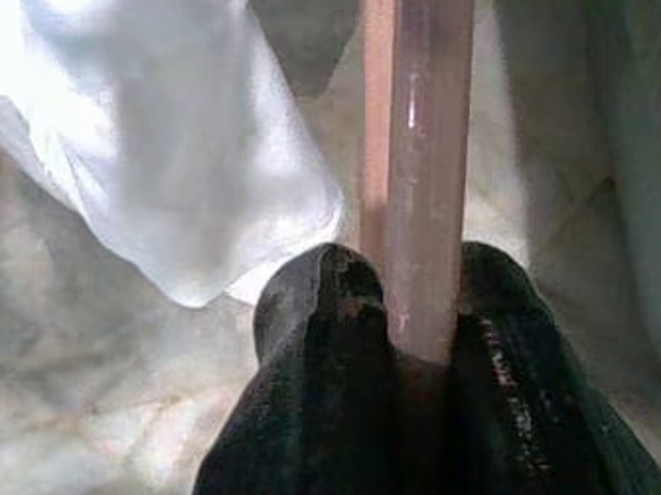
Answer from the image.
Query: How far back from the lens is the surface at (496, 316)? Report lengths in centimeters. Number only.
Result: 7.2
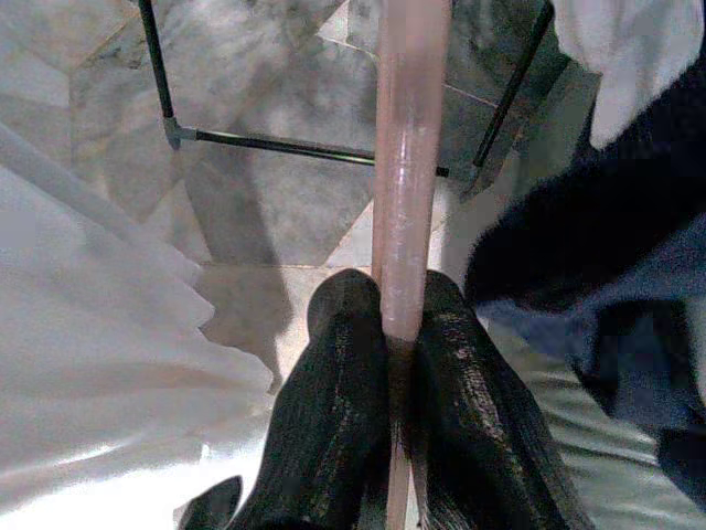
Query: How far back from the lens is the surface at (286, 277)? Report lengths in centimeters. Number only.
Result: 76.0
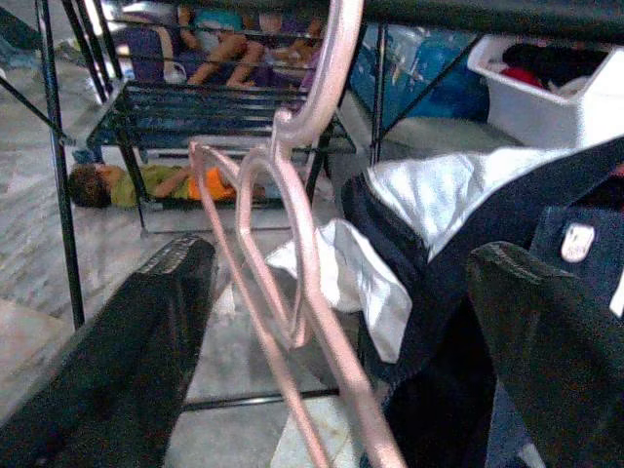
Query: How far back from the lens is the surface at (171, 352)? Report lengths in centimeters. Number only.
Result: 7.1
